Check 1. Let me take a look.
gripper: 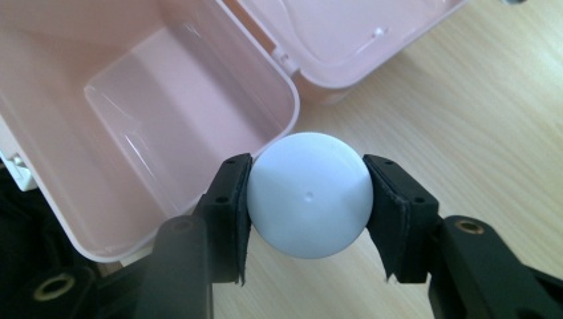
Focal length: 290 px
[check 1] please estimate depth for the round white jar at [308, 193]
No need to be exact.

8 cm.

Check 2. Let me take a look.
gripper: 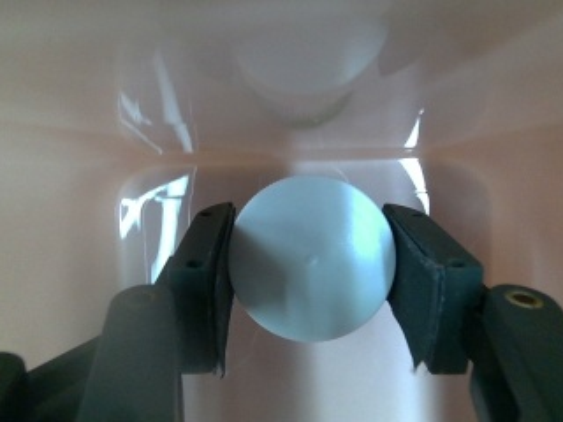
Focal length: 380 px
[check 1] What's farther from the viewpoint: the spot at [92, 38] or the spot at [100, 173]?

The spot at [92, 38].

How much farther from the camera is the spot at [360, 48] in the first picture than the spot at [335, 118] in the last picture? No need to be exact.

7 cm.

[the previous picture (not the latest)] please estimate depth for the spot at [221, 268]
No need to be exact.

7 cm.

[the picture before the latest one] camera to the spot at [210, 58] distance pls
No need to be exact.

31 cm.

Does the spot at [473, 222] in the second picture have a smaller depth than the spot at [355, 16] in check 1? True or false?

True.

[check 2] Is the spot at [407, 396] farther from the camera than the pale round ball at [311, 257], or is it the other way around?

The spot at [407, 396].

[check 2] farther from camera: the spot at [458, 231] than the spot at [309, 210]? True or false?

True.

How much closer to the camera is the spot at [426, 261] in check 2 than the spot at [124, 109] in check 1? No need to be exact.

24 cm.

